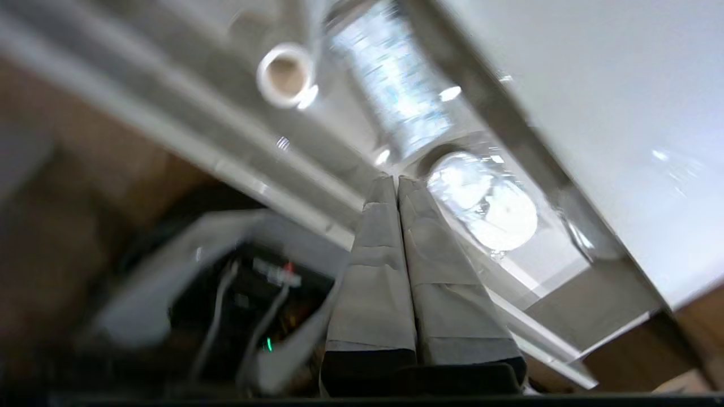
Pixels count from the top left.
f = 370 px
Prompt: Estimate how far from the lens the spot at pixel (x=207, y=18) is. Give it in centimetres. Number only.
Response: 42.4

Prompt: Is the spot at pixel (x=265, y=194) farther from the camera than the spot at pixel (x=231, y=39), or is it the other way around?
Response: spot at pixel (x=231, y=39)

Prompt: Is the spot at pixel (x=276, y=112) in front of the spot at pixel (x=535, y=176), as seen from the camera?
Response: Yep.

Prompt: What distance is the spot at pixel (x=406, y=144) from the camera at, in centimetres? Number only.
Response: 52.2

Prompt: I'm checking: the spot at pixel (x=69, y=144) further than 58 cm from the camera?
Response: Yep.

Prompt: Taking depth into account, what's the distance between the spot at pixel (x=207, y=18) and the spot at pixel (x=406, y=144), in centimetres? Number only.
Response: 29.2

